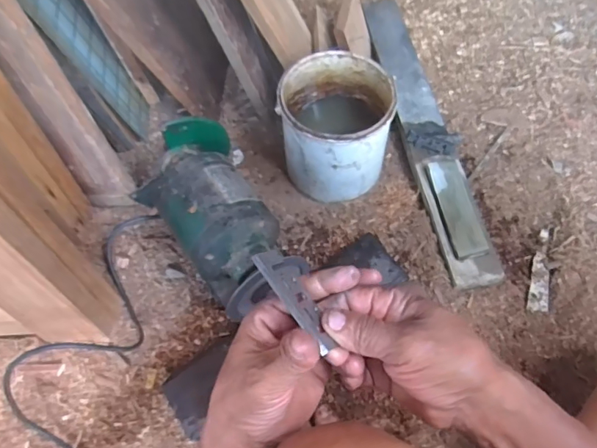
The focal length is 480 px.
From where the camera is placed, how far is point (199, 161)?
0.679 metres

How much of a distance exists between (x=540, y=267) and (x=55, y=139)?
0.783 meters

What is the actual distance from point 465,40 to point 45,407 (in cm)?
102.3

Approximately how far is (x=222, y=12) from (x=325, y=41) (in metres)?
0.221

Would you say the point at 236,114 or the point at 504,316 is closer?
the point at 504,316

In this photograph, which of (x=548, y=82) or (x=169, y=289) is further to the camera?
(x=548, y=82)

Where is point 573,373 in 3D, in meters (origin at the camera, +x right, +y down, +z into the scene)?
(0.385, 0.209, 0.655)

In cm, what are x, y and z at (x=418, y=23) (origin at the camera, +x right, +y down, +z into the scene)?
(26.0, -43.3, 102.9)

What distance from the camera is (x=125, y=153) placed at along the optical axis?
3.111 feet

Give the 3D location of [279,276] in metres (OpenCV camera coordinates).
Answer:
(-0.013, 0.036, 0.338)

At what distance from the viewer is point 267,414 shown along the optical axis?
0.327m

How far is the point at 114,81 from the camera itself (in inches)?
34.93

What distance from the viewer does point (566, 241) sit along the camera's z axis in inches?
29.79

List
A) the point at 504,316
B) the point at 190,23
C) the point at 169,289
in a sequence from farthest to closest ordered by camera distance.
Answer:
the point at 190,23
the point at 169,289
the point at 504,316

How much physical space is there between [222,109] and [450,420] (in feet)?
2.531

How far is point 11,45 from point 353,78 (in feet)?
1.624

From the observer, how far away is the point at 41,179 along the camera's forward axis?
74.6 cm

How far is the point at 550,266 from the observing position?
2.420 ft

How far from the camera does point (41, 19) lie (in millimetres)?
715

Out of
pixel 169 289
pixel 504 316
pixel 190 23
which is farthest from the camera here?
pixel 190 23

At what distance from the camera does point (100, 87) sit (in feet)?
2.743

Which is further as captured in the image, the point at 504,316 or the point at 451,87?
the point at 451,87

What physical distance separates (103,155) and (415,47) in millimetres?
651
